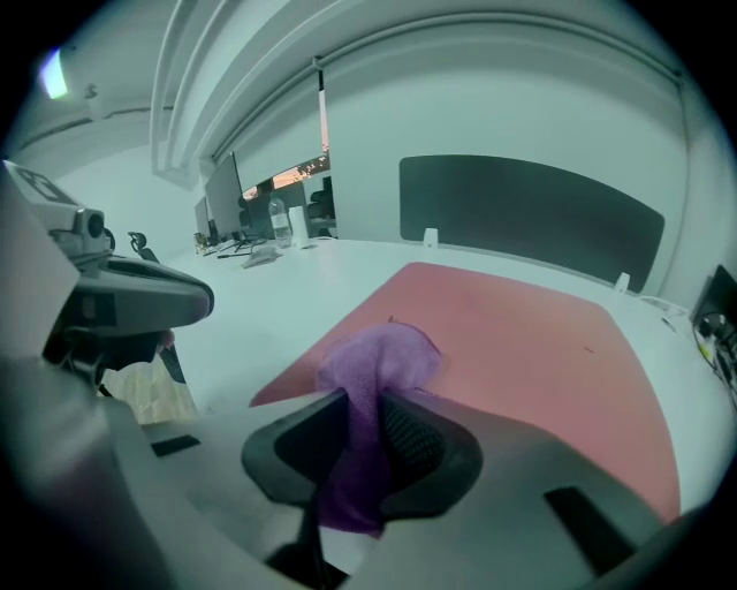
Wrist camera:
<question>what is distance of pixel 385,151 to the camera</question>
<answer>618 millimeters</answer>
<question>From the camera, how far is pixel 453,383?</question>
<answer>134 millimeters</answer>
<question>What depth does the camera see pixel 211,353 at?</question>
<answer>182 millimeters</answer>
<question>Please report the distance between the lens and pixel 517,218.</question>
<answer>325 millimeters</answer>
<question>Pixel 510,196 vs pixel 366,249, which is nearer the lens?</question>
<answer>pixel 510,196</answer>
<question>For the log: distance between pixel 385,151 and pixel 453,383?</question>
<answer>859 millimeters</answer>
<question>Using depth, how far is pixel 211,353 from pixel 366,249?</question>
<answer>447 millimeters</answer>
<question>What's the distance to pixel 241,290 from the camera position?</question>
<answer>337 millimeters</answer>
